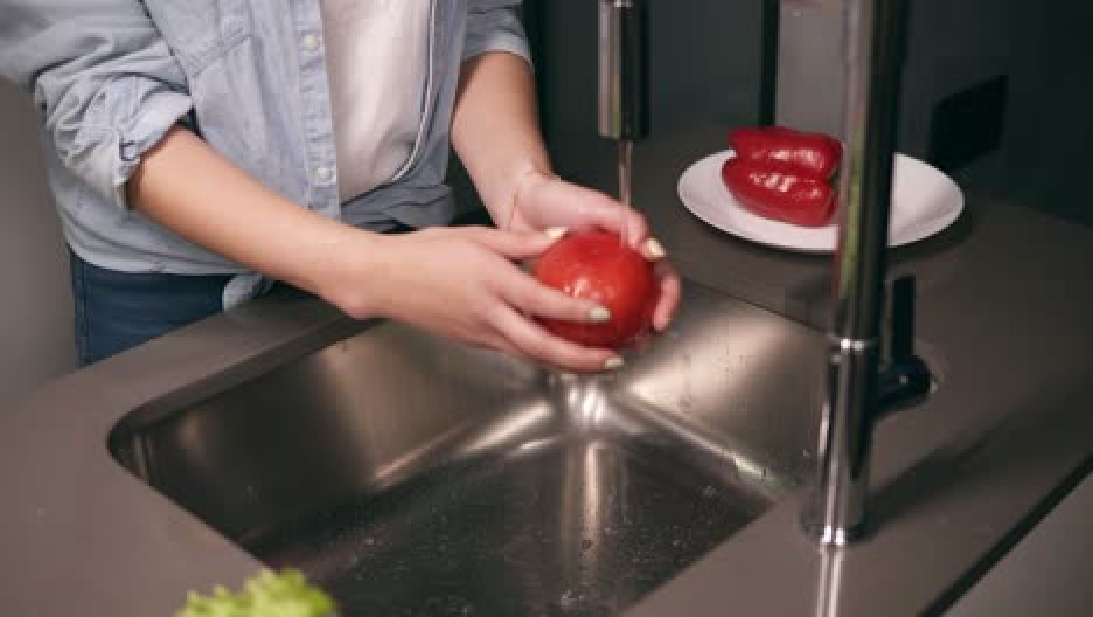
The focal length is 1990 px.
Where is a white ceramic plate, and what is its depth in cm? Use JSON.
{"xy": [907, 216], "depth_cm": 180.8}
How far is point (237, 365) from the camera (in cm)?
162.1
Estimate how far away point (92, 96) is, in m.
1.562
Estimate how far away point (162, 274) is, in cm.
172.1
